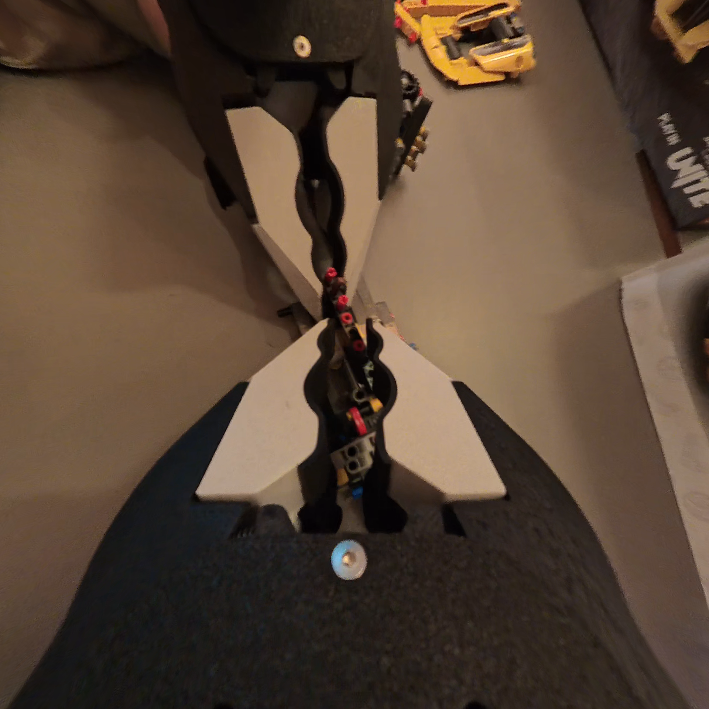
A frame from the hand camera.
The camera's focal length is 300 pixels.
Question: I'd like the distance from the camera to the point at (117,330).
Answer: Approximately 16.6 centimeters

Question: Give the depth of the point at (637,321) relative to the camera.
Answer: Approximately 23.1 centimeters

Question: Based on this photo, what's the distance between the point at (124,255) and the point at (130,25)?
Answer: Approximately 13.0 centimeters

